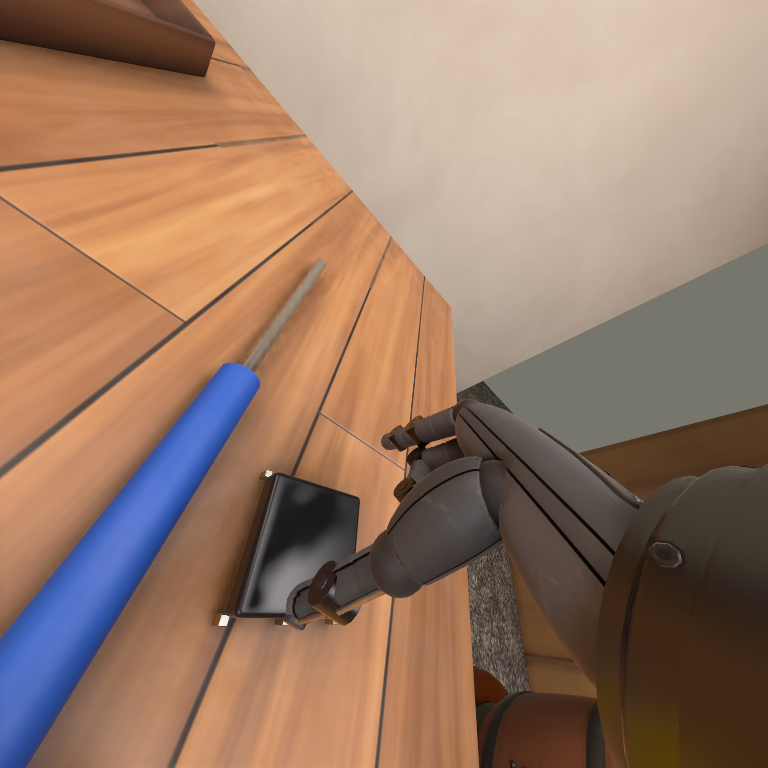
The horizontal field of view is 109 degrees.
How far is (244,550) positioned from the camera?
12.7 centimetres

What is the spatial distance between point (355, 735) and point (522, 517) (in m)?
0.168

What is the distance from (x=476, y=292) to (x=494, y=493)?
1171mm

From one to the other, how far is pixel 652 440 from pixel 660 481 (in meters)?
0.249

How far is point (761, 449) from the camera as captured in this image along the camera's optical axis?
4.203 ft

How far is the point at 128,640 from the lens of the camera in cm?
9.8

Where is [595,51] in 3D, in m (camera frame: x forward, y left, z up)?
(0.660, -0.516, 0.812)

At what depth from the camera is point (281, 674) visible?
124 millimetres

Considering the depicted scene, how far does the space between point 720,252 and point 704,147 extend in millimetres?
356

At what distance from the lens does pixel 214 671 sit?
110mm

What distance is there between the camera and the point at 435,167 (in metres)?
0.856

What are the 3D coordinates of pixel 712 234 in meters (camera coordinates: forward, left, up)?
(0.870, -1.057, 0.481)

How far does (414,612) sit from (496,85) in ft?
3.702

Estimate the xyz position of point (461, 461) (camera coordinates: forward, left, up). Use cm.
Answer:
(8.0, -2.3, -2.3)

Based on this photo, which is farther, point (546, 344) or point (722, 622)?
point (546, 344)

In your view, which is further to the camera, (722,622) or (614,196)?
(614,196)

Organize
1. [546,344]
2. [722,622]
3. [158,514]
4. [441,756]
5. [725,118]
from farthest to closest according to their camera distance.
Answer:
[546,344], [725,118], [441,756], [158,514], [722,622]

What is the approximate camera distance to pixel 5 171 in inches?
5.22

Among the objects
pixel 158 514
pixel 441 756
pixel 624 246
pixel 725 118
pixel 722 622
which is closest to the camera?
pixel 722 622

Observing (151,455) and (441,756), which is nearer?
(151,455)

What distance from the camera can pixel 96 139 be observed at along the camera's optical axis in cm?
17.4

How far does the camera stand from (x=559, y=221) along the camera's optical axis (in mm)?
906

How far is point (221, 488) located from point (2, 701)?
0.077 m
